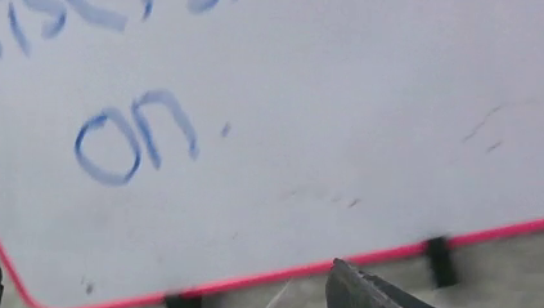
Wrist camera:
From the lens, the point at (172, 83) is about 30.0 centimetres away.
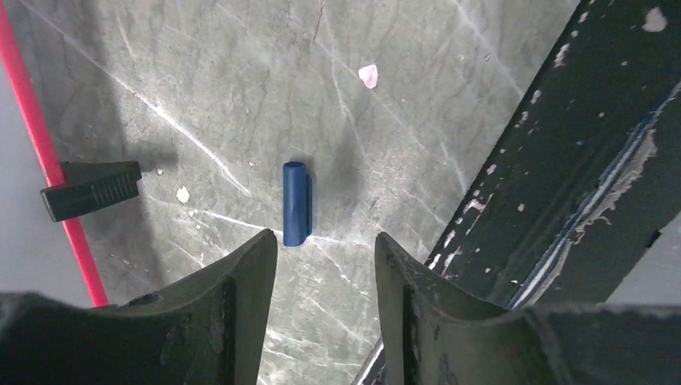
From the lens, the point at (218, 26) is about 14.4 centimetres away.
